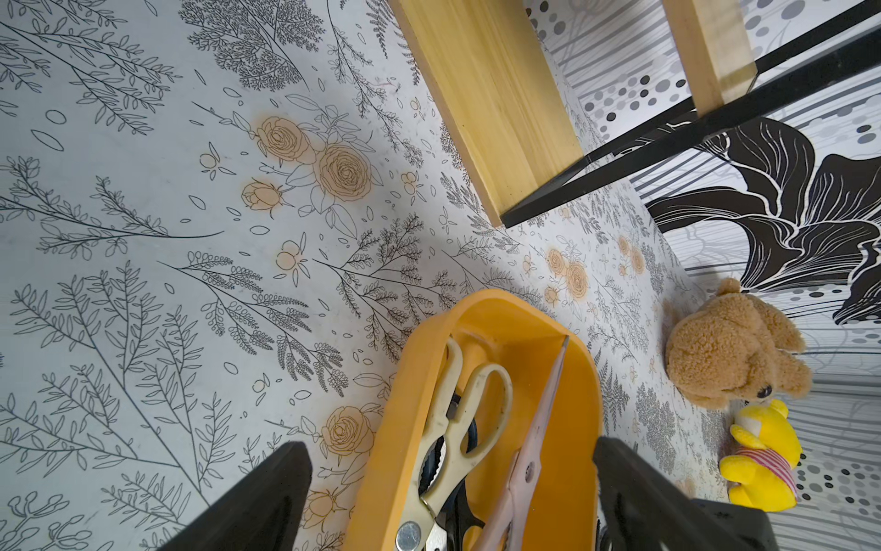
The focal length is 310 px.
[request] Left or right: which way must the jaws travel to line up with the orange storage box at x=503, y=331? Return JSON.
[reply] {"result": "right"}
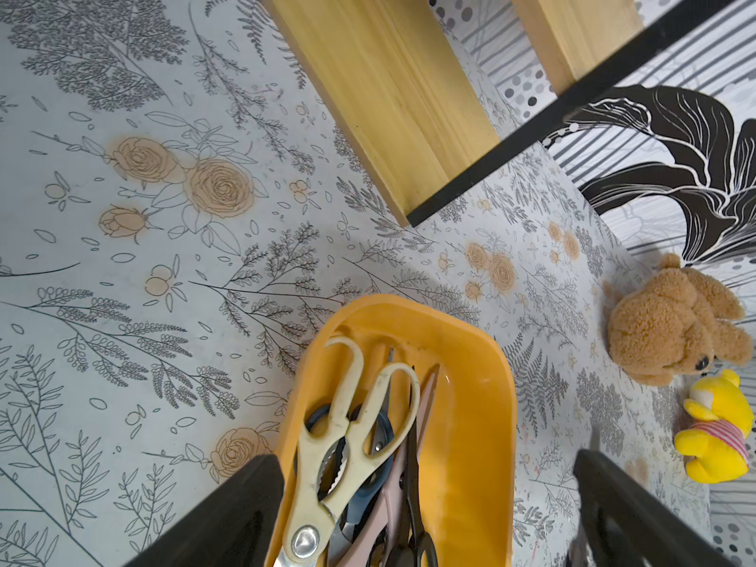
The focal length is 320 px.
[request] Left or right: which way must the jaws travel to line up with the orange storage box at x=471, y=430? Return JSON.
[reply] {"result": "right"}
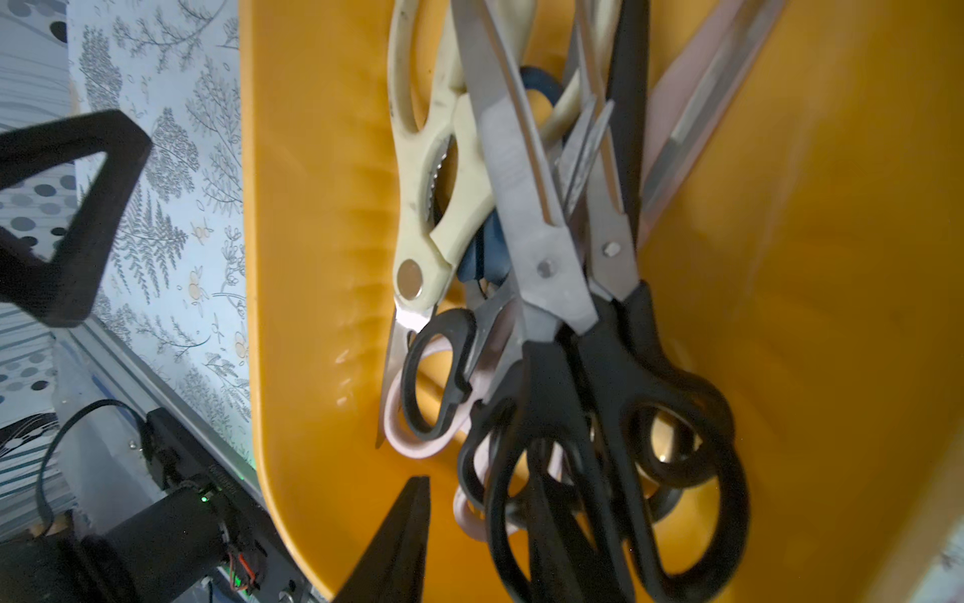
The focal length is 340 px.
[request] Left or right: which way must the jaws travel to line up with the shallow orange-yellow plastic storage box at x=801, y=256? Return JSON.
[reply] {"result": "right"}
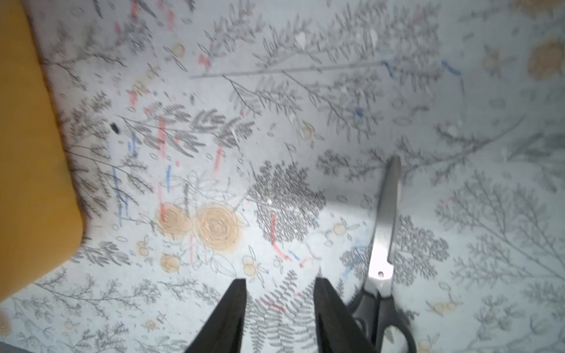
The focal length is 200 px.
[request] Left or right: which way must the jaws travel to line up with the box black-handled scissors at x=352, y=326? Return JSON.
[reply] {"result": "right"}
